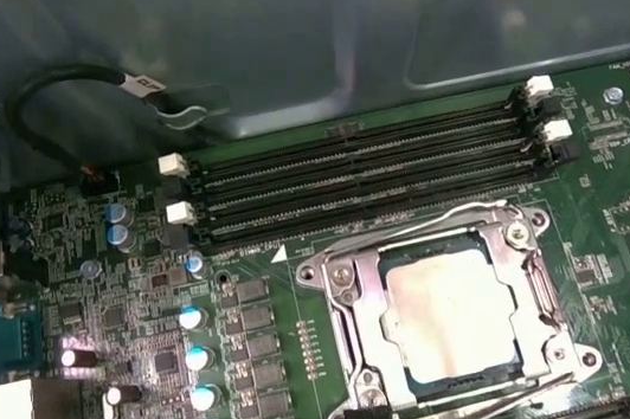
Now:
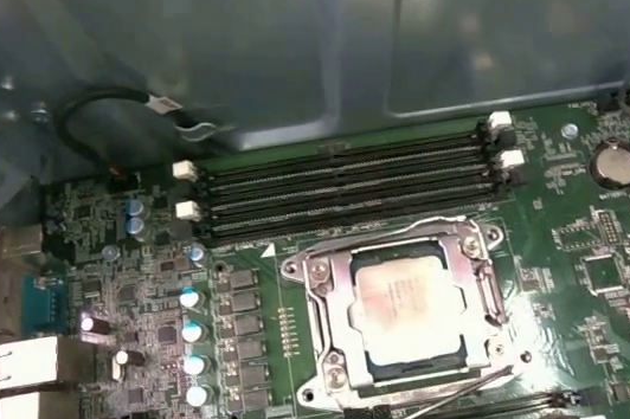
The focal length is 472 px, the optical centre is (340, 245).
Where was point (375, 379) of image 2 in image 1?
[419, 399]
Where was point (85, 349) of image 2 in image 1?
[69, 388]
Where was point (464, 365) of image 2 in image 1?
[521, 374]
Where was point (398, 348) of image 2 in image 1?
[443, 361]
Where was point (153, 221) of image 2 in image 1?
[139, 228]
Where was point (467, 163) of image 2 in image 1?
[501, 139]
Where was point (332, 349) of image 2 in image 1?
[364, 367]
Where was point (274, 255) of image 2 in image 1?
[286, 259]
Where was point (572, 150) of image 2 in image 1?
[618, 118]
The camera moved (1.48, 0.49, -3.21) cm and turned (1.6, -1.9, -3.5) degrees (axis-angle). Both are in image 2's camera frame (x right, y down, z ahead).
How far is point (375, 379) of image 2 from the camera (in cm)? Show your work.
Same point in image 1: (419, 399)
Lens distortion: small
Without the rotation = (419, 399) rotated by (-1.6, 1.9, 3.5) degrees = (426, 420)
Shift in x = 426 - 375 = 51 px
Pixels from centre = 426 - 340 = 86 px
Depth = (focal length * move right - pixels from centre * move ahead) / shift = (472 * 1.48 - 86 * (-3.21)) / 51 = (698.56 - (-276.06)) / 51 = 974.62 / 51 = 19.1 cm
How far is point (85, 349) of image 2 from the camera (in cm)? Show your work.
Same point in image 1: (69, 388)
Lens distortion: small
Without the rotation = (69, 388) rotated by (-1.6, 1.9, 3.5) degrees = (79, 383)
Shift in y = 383 - 349 = 34 px
Pixels from centre = 383 - 245 = 138 px
Depth = (focal length * move down - pixels from centre * move ahead) / shift = (472 * 0.49 - 138 * (-3.21)) / 34 = (231.28 - (-442.98)) / 34 = 674.26 / 34 = 19.8 cm
